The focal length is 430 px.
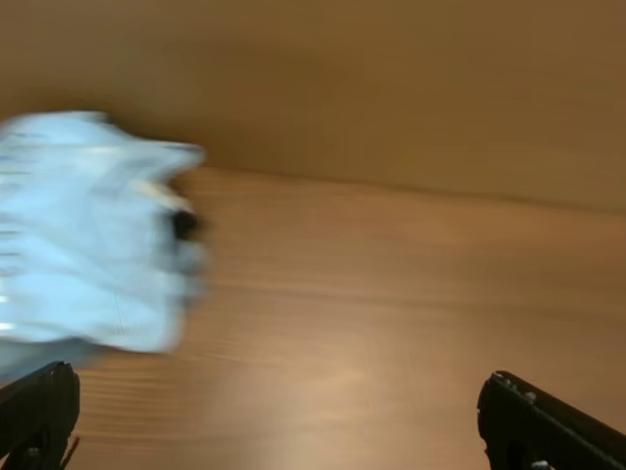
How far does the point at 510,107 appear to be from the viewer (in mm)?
443

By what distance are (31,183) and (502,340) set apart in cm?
53.4

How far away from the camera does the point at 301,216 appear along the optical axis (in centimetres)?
55.7

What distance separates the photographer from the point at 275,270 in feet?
1.70

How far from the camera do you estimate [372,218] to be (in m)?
0.57

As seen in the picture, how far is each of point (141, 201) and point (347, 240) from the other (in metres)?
0.27

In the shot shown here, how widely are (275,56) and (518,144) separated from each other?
29.2cm

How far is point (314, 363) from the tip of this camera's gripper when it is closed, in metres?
0.40

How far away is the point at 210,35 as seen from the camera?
0.37m

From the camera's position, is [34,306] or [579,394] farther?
[579,394]

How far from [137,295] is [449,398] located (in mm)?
356

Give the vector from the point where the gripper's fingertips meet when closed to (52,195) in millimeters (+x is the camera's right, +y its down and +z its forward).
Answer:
(-215, -68, 251)

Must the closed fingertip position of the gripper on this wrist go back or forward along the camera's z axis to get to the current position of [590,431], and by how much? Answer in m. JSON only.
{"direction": "back", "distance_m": 0.026}

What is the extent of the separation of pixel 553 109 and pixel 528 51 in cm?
9.2

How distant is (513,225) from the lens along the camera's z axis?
1.972ft

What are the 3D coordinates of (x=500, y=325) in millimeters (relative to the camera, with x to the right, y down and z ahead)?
(228, 111, 534)

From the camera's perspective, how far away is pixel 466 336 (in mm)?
522

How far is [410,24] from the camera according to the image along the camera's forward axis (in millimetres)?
354

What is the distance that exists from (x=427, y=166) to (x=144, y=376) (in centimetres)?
41.3

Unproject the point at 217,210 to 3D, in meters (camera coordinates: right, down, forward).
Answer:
(-0.124, -0.031, 0.541)

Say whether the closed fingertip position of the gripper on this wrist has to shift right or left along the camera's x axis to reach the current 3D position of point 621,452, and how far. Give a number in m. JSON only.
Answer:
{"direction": "right", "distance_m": 0.052}

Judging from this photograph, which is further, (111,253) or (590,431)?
(111,253)

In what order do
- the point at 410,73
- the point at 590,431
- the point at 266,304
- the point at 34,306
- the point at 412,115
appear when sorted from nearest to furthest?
the point at 590,431 < the point at 34,306 < the point at 410,73 < the point at 412,115 < the point at 266,304

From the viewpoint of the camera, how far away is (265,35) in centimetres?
36.9

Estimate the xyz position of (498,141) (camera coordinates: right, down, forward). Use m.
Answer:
(0.209, -0.105, 0.493)

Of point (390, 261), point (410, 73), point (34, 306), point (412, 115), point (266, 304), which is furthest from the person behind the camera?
point (390, 261)

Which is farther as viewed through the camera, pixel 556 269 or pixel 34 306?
pixel 556 269
